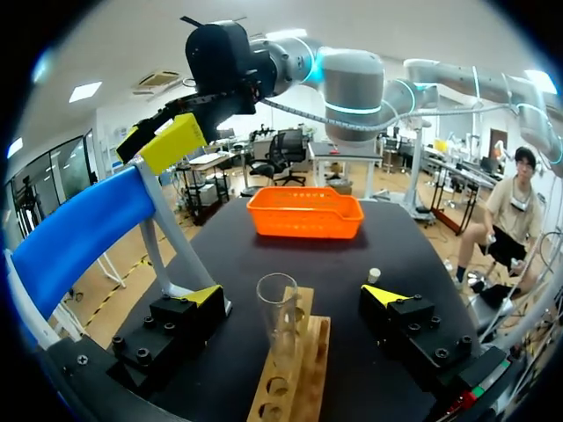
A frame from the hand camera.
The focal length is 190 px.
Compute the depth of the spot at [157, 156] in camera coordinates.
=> approximately 88 mm
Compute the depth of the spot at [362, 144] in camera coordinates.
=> approximately 291 mm
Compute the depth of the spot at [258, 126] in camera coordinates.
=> approximately 4872 mm
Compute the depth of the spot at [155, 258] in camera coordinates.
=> approximately 259 mm
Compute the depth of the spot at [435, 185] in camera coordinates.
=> approximately 3155 mm
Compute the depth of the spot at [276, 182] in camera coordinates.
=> approximately 3288 mm
